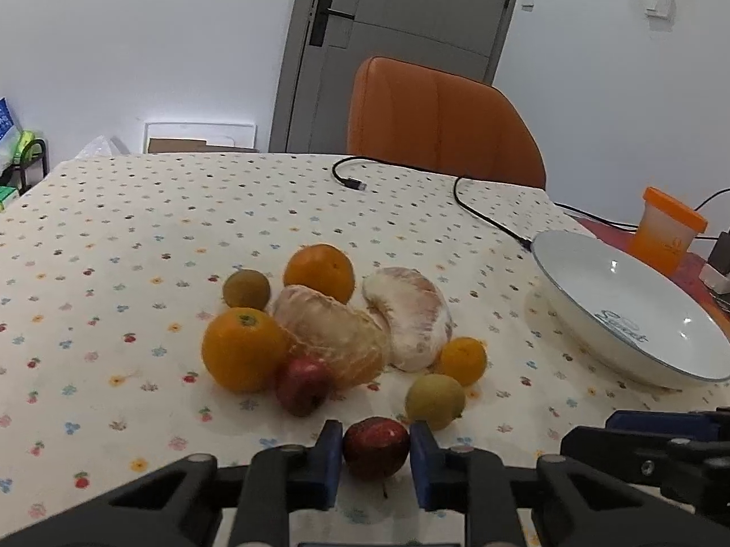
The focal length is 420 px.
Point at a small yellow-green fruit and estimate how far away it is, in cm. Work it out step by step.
Position in the image: (246, 288)
Edges: (223, 286), (270, 291)
Size in pixels = sqrt((270 - 223)^2 + (291 - 286)^2) = 47 px
Physical size: about 2.6 cm
Depth = focal length * physical size / size in pixels = 420 * 2.6 / 47 = 23.2 cm
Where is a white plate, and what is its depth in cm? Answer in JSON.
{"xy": [636, 319], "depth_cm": 33.7}
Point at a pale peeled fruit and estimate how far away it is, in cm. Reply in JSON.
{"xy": [327, 329], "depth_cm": 19.4}
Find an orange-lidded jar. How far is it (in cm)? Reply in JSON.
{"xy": [667, 227], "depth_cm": 44.5}
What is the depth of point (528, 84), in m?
1.358
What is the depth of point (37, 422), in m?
0.136
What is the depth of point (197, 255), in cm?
26.9
